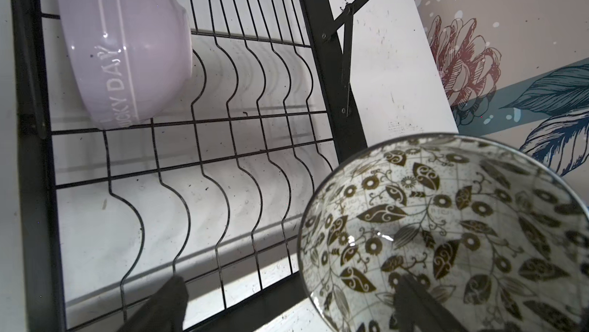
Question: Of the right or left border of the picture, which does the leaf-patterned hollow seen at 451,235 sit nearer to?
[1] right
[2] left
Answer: 1

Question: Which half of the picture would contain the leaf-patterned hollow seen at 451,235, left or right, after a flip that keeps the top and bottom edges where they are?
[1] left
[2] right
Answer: 1

